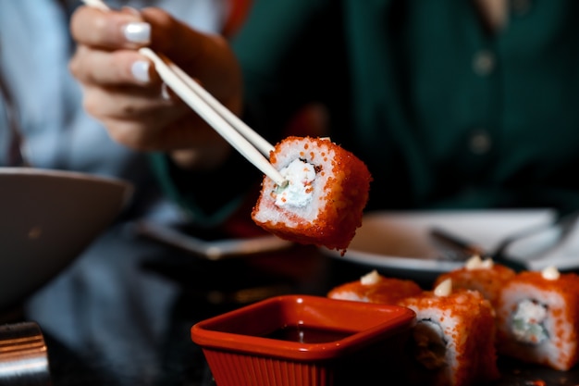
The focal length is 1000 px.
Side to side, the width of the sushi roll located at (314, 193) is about 41mm.
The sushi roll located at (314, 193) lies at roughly 378mm from the camera.
